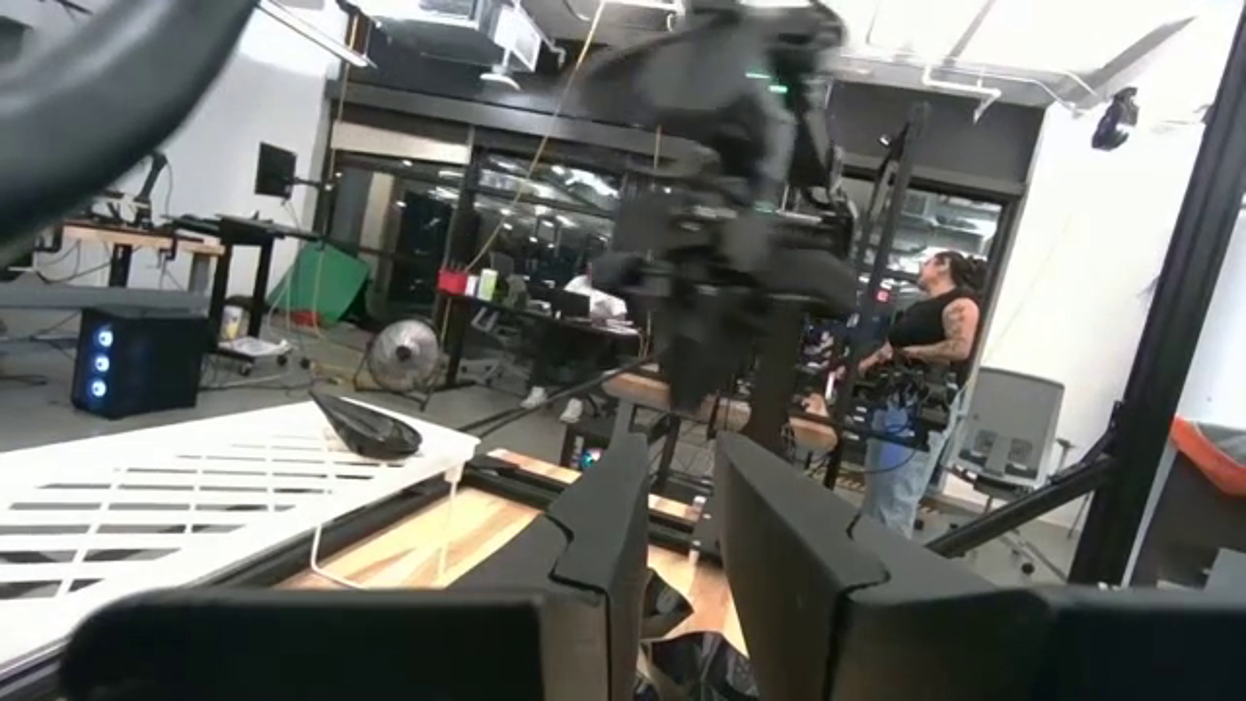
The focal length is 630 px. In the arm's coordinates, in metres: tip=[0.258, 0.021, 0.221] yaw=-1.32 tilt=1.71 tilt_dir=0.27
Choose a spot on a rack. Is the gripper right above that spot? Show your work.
Rack: pixel (215, 485)
Where the gripper would land: below the image
Offset right in the image ≈ -0.229 m
Offset up in the image ≈ 0.221 m
Image right, in the arm's axes = (cos(yaw), sin(yaw)) = (cos(-1.32), sin(-1.32)) = (0.248, -0.969)
Image up, in the arm's axes = (-sin(yaw), cos(yaw)) = (0.969, 0.248)
Move = offset right × image right + offset up × image up = -0.229 × (0.248, -0.969) + 0.221 × (0.969, 0.248) = (0.157, 0.277) m
New position = tip + move = (0.258, 0.021) + (0.157, 0.277) = (0.415, 0.298) m
Distance to move = √(0.157² + 0.277²) = 0.318 m
Lined up (within 0.02 m)? 0.318 ≥ 0.02, so no
